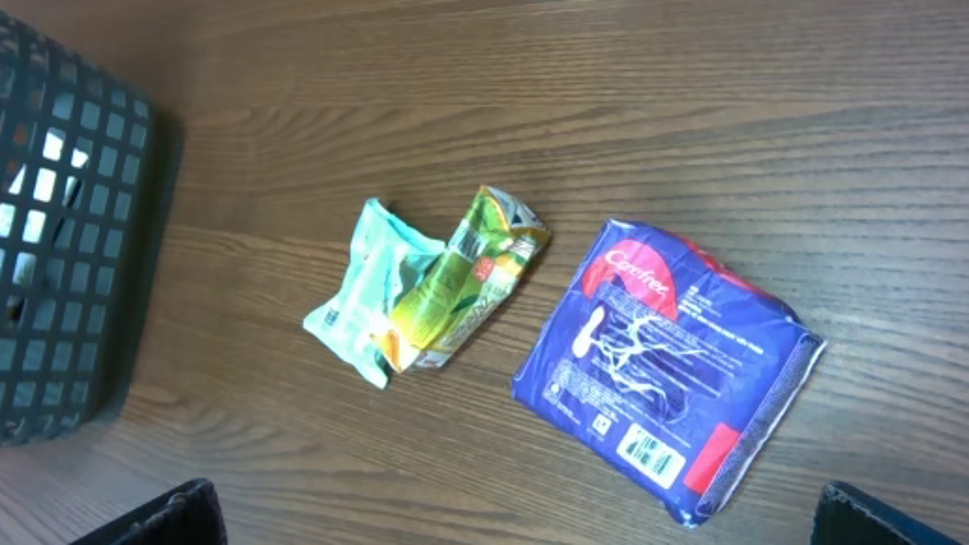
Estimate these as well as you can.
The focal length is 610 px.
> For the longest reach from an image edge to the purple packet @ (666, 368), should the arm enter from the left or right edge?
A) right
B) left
B)
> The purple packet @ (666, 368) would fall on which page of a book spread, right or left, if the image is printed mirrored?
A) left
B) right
A)
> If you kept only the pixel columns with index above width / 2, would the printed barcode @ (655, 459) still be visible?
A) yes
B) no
A)
